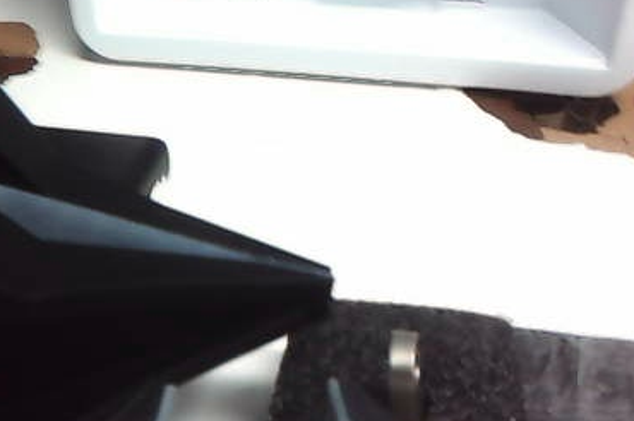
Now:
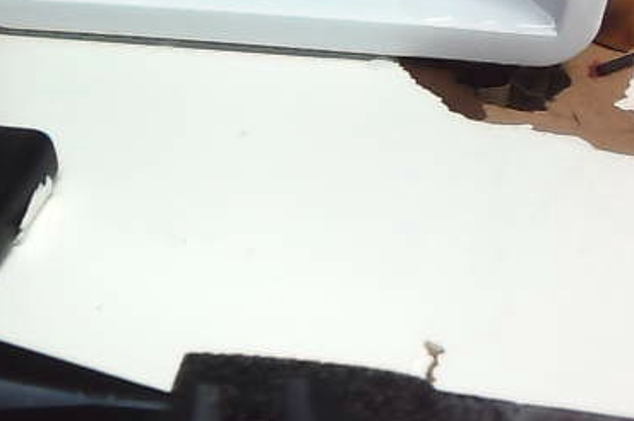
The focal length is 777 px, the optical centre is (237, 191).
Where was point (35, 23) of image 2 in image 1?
[139, 54]
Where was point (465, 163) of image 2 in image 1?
[526, 174]
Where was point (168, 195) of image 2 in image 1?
[265, 196]
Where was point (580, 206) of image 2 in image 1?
[629, 210]
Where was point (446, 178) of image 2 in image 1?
[509, 186]
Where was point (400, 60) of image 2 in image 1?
[464, 90]
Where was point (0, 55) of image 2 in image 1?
[110, 81]
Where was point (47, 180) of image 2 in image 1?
[162, 179]
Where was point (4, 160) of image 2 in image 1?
[129, 154]
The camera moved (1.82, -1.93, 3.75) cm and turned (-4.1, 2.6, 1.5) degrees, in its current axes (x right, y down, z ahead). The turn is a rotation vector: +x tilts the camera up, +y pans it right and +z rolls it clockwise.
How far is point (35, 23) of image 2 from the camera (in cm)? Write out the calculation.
In image 1: (139, 54)
Lens distortion: small
Without the rotation = (139, 54) rotated by (4.1, -2.6, -1.5) degrees = (97, -2)
Shift in x = 97 - 35 = 62 px
Pixels from centre = 97 - 237 = -140 px
Depth = (focal length * move right - pixels from centre * move ahead) / shift = (777 * 1.82 - (-140) * 3.75) / 62 = (1414.14 - (-525)) / 62 = 1939.14 / 62 = 31.3 cm
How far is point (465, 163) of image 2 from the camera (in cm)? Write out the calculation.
In image 1: (526, 174)
Lens distortion: small
Without the rotation = (526, 174) rotated by (4.1, -2.6, -1.5) degrees = (486, 112)
Shift in y = 112 - 163 = -51 px
Pixels from centre = 112 - 191 = -79 px
Depth = (focal length * move down - pixels from centre * move ahead) / shift = (777 * (-1.93) - (-79) * 3.75) / (-51) = (-1499.61 - (-296.25)) / (-51) = -1203.36 / (-51) = 23.6 cm
